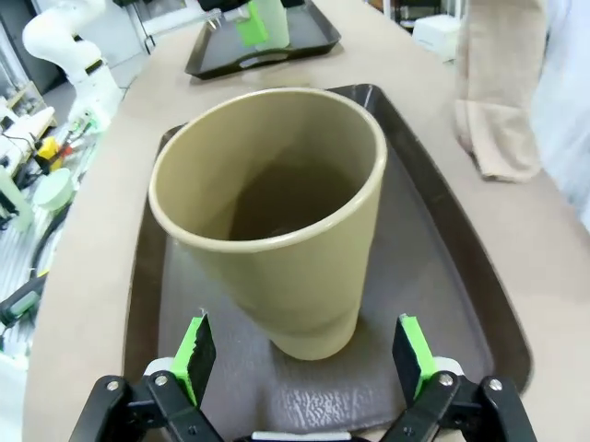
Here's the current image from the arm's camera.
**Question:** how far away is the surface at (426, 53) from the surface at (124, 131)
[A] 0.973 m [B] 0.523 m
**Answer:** B

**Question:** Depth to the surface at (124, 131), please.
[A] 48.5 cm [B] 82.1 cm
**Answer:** A

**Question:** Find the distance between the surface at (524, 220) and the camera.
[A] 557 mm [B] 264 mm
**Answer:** B

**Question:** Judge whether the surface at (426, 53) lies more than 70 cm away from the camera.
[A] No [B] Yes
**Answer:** A

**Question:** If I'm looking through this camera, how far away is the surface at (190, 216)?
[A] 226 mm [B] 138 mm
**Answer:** B

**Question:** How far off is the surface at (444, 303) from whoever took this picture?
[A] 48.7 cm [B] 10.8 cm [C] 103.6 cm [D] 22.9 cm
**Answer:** D

